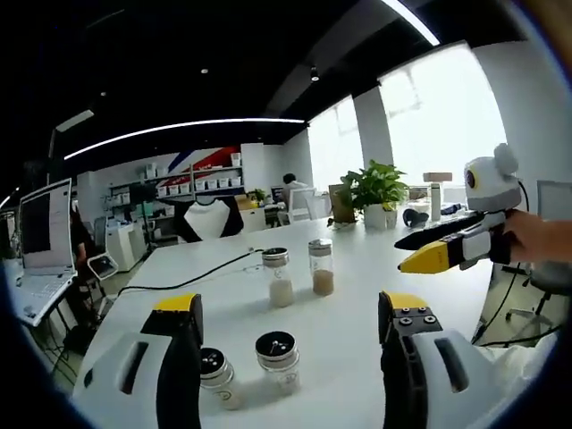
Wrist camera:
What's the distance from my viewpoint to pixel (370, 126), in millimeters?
Its depth is about 2559 millimeters.
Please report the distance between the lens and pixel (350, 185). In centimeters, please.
104.8 centimeters.
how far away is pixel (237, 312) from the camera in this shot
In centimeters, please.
The depth is 34.7 centimeters.
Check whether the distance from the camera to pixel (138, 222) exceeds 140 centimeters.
Yes
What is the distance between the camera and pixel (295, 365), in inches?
About 6.0 inches.
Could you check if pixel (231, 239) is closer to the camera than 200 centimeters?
Yes
